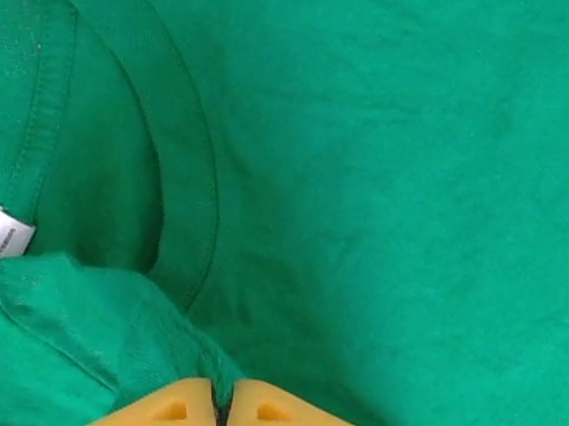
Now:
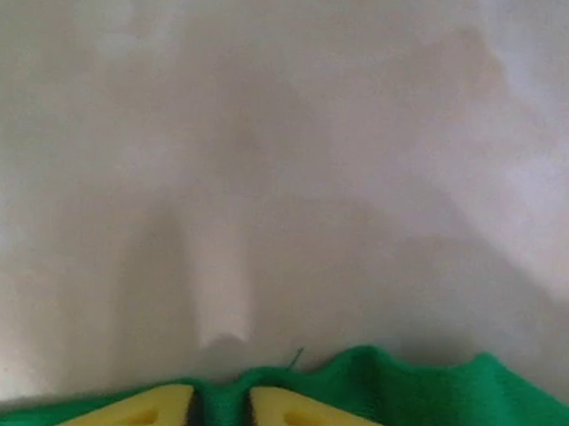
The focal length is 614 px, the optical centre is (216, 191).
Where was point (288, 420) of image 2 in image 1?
on the gripper
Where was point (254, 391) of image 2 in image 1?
on the gripper
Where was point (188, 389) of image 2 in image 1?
on the gripper
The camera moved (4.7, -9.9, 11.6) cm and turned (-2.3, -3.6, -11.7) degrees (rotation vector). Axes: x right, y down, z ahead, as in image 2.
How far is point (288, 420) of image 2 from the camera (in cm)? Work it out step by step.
Same point in image 1: it moves with the camera, so can't triangulate
Depth by eye ≈ 8.1 cm
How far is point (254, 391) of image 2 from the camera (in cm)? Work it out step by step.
Same point in image 1: it moves with the camera, so can't triangulate
Depth by eye ≈ 8.8 cm
